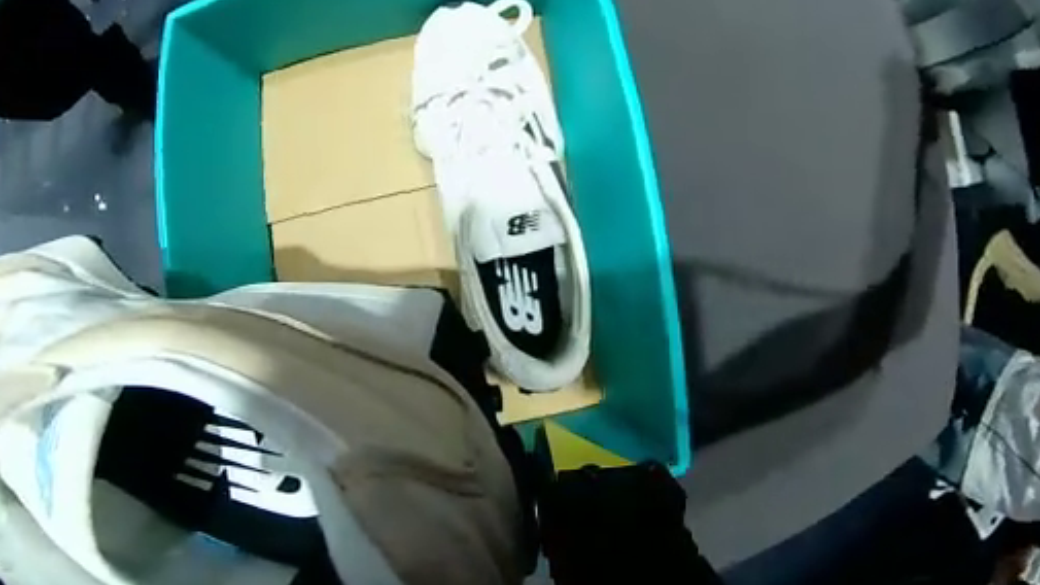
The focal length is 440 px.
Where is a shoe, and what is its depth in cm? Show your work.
Position in the image: (484, 118)
Endpoints: (444, 212), (563, 182)
Apparent size = √((563 − 444)² + (212 − 182)²) = 123 px
Physical size ≈ 7.6 cm
Depth = focal length × physical size / apparent size = 440 × 7.6 / 123 = 27.2 cm
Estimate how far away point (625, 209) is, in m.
0.260
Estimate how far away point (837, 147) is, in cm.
39.5
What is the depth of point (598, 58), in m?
0.250
